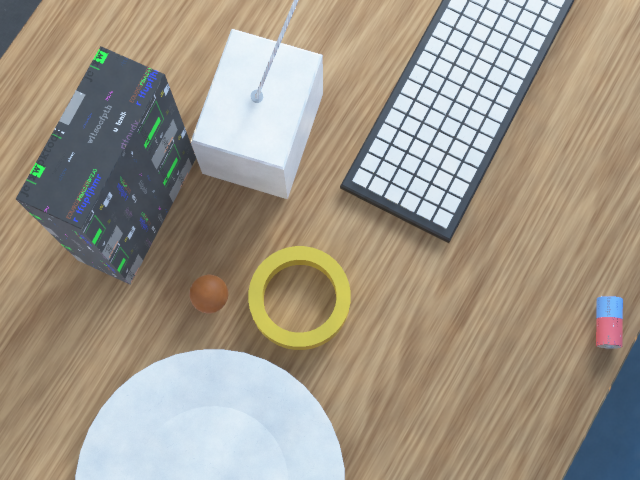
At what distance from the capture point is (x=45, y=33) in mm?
1182

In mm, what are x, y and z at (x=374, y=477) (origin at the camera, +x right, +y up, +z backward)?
(55, -238, -1062)

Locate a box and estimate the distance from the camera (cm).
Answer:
(111,166), 90.1 cm

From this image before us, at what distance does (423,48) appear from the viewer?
1.160 meters

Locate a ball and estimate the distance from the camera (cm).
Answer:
(208, 294), 106.9 cm

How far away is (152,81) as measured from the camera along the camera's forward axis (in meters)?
0.920

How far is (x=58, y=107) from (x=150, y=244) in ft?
0.622

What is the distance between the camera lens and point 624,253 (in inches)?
43.97

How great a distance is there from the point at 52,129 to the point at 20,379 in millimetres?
272

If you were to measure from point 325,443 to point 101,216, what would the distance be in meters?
0.326

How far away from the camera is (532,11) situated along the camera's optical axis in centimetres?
116.7

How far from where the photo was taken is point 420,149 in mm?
1128

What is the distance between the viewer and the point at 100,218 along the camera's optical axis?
3.031 ft

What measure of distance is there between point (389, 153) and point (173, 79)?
254 millimetres

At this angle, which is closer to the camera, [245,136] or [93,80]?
[93,80]

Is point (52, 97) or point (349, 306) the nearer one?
point (349, 306)

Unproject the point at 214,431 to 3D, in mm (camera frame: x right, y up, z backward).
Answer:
(-107, -193, -1070)

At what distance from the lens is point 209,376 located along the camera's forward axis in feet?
3.531

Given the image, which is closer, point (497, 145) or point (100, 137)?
point (100, 137)
